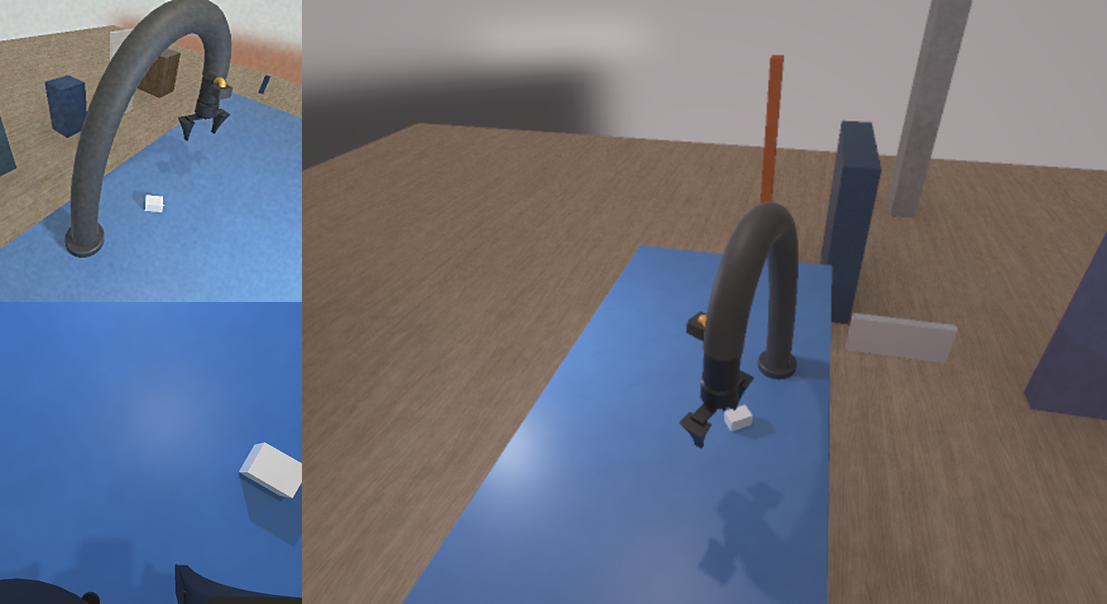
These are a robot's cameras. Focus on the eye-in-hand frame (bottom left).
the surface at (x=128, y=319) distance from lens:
33 cm
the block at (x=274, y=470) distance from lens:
30 cm
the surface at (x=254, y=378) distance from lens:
33 cm
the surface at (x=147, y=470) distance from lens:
32 cm
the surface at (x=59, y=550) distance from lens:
32 cm
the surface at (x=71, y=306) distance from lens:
33 cm
